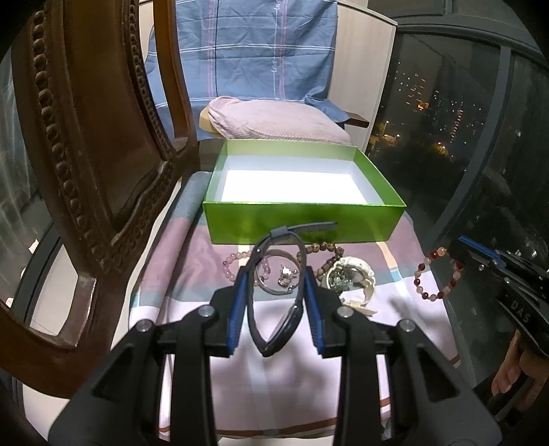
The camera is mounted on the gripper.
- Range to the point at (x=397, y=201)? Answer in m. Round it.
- 0.28 m
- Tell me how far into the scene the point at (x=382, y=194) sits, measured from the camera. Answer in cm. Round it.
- 32 cm
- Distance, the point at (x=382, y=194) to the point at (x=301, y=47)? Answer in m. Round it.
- 0.93 m
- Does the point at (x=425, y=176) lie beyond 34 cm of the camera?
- yes
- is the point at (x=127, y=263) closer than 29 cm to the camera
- yes
